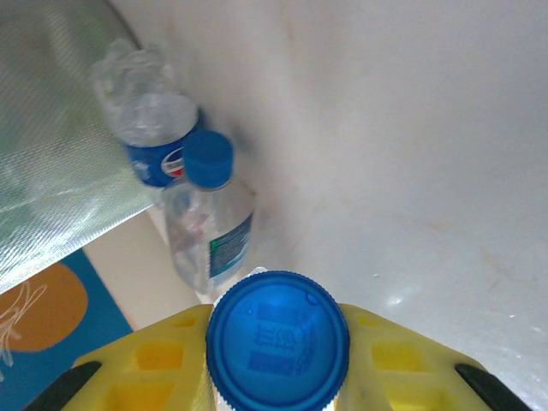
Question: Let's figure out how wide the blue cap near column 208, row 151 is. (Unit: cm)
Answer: 2.8 centimeters.

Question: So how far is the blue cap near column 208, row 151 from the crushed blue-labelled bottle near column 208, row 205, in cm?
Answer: 4.1 centimeters.

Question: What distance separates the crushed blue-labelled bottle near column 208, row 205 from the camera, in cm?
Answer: 21.8 centimeters.

